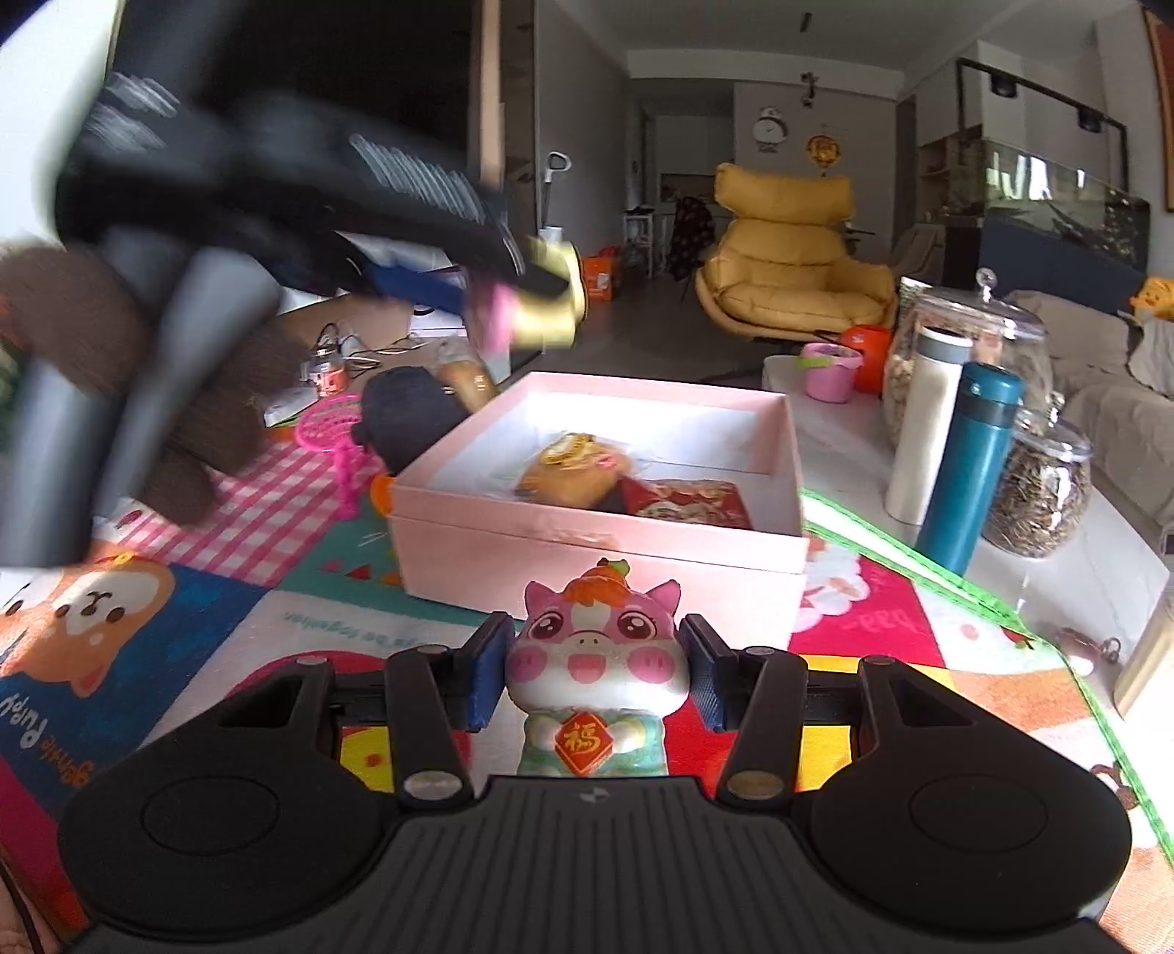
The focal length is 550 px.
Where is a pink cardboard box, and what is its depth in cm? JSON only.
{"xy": [470, 544], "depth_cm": 25.1}
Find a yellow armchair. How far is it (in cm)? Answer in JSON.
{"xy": [780, 276], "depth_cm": 195.8}
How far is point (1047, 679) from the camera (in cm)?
21.5
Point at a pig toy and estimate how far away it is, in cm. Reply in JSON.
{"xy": [596, 667], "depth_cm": 11.0}
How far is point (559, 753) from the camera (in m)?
0.103
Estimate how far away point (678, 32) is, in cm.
356.1
